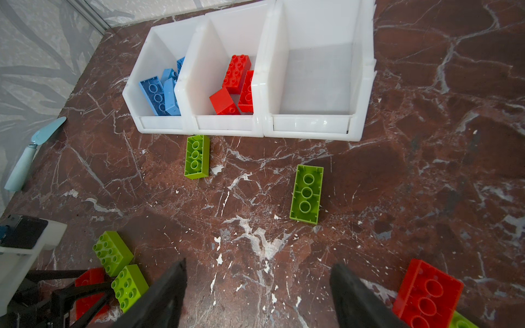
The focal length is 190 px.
Given that the lime brick located at (130, 286) won't move, must the green lego located at (309, 175) go left or right to reach it?

left

right or left: which way should the red lego located at (429, 294) be moved, in this photo, to come into line with the gripper?

left

Thinking about the lime brick located at (130, 286), would the red lego located at (429, 294) need to go farther away from the camera or closer to the camera to end up in the same spot?

farther

